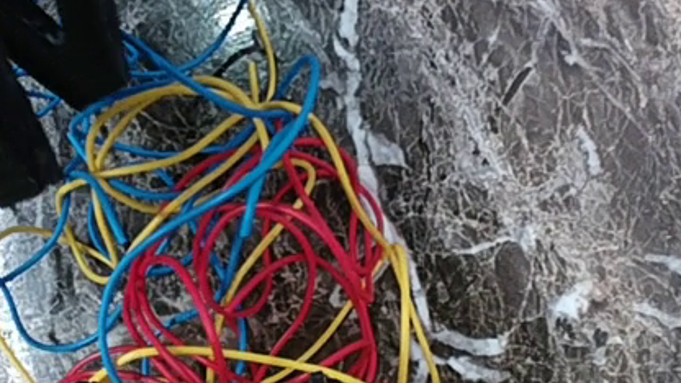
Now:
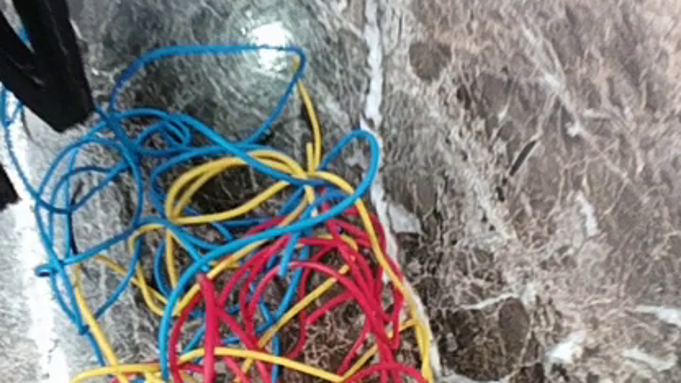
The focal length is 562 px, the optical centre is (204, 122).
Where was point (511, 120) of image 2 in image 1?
[502, 44]
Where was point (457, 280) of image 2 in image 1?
[447, 221]
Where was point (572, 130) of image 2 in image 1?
[569, 58]
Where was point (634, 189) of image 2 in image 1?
[637, 125]
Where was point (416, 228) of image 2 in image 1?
[399, 160]
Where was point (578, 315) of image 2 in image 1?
[583, 263]
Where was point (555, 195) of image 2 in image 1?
[554, 128]
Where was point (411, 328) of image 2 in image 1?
[395, 275]
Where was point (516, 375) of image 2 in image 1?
[516, 331]
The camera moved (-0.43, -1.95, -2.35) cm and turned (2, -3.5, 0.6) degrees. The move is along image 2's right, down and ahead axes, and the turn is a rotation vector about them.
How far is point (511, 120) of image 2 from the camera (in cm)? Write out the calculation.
In image 1: (502, 44)
Lens distortion: too large to triangulate
Depth ≈ 17.8 cm
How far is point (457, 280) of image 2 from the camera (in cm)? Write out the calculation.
In image 1: (447, 221)
Lens distortion: too large to triangulate
Depth ≈ 16.6 cm
